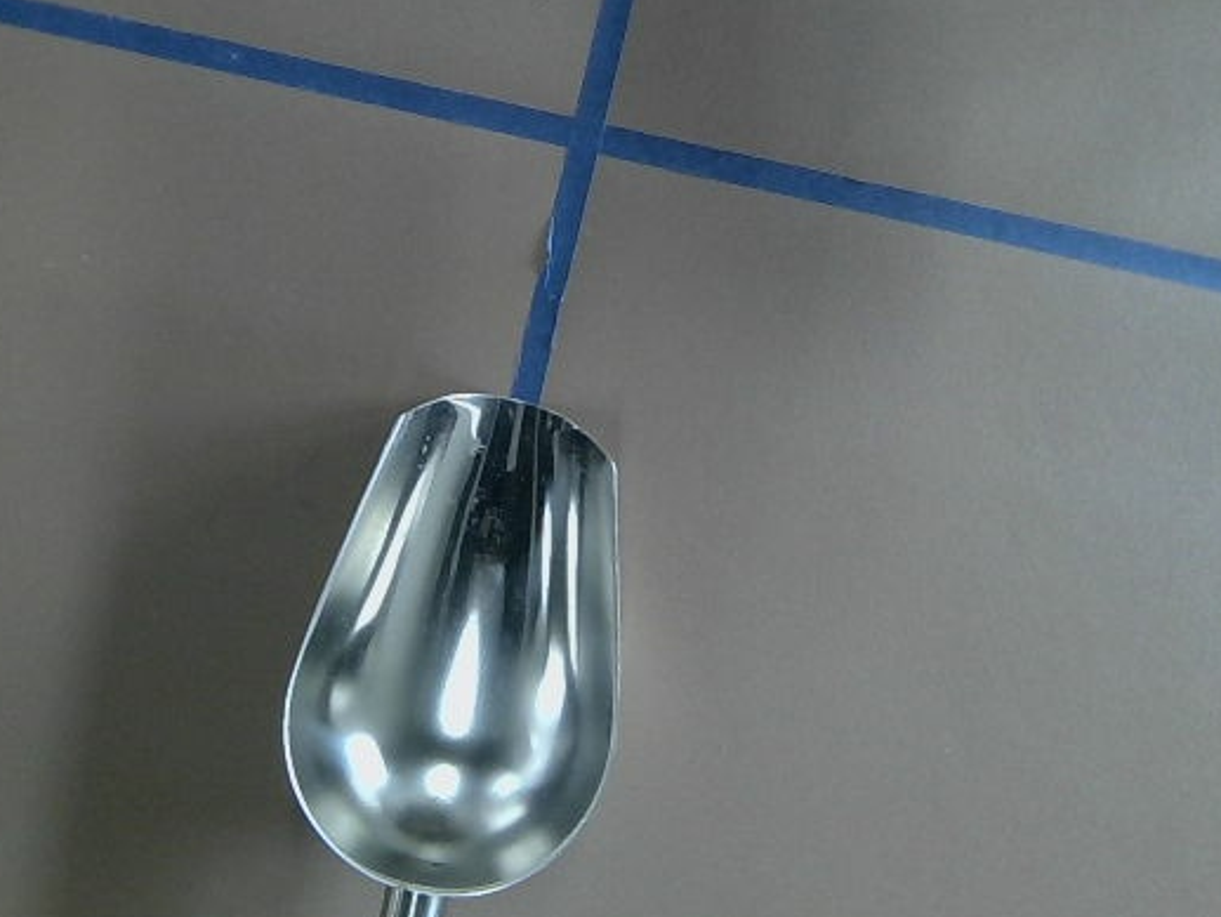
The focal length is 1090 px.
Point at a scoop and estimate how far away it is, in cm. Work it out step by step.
Pixel: (453, 689)
Opposite edges: (450, 397), (450, 894)
Size in the image = 894 − 397 = 497 px
Physical size ≈ 14.8 cm
Distance from the camera = focal length × physical size / size in the image = 1090 × 14.8 / 497 = 32.5 cm
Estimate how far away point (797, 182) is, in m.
0.36
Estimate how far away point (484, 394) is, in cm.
35.4
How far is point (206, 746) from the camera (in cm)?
36.3
